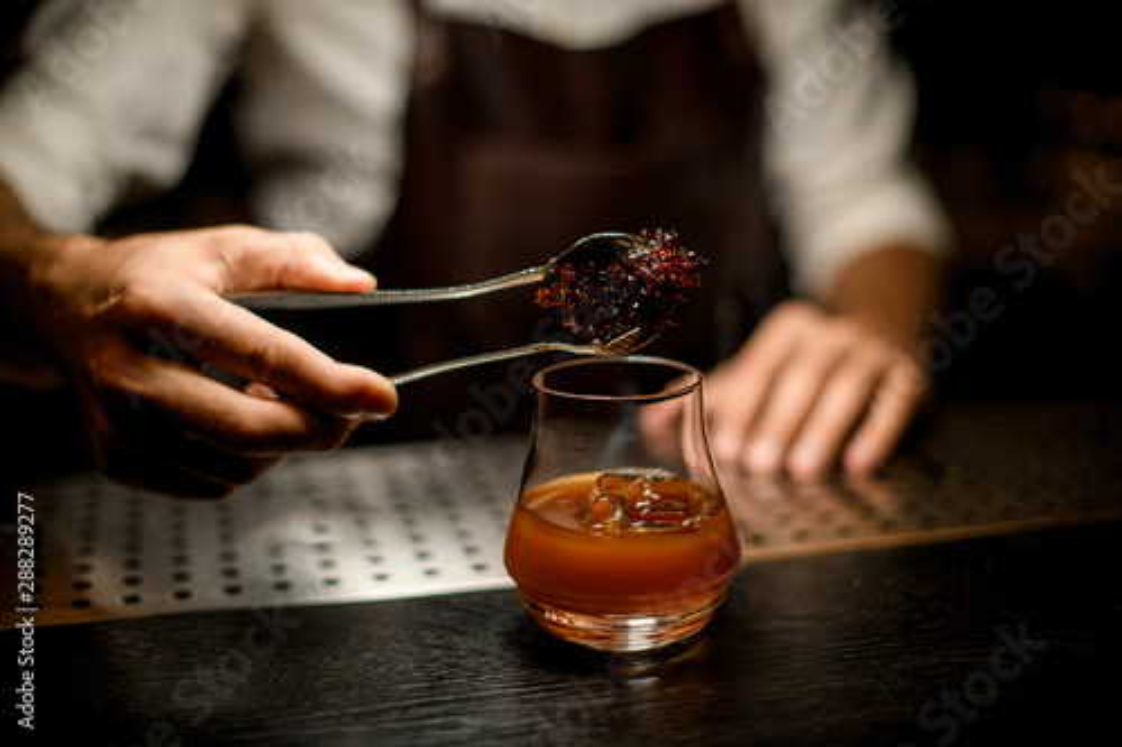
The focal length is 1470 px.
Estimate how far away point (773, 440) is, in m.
0.71
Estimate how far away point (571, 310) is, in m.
0.53
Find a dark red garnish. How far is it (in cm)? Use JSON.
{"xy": [624, 288], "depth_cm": 51.9}
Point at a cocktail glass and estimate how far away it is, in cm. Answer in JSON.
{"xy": [620, 505], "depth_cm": 50.2}
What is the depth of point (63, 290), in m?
0.56
